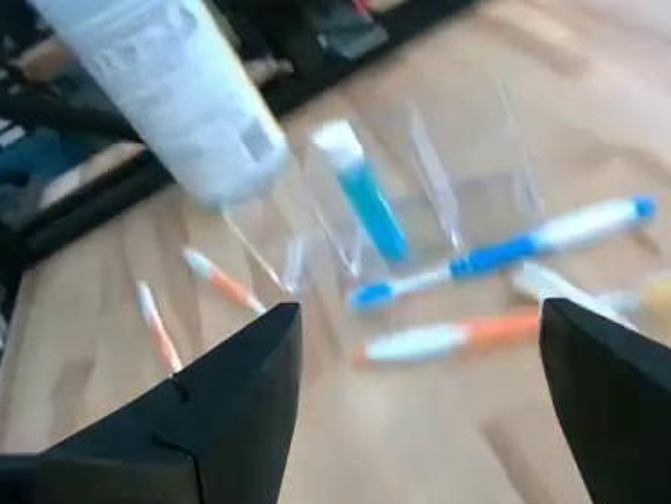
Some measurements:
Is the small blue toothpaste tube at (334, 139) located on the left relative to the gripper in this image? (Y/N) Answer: Y
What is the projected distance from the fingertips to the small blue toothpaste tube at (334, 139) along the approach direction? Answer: 24 cm
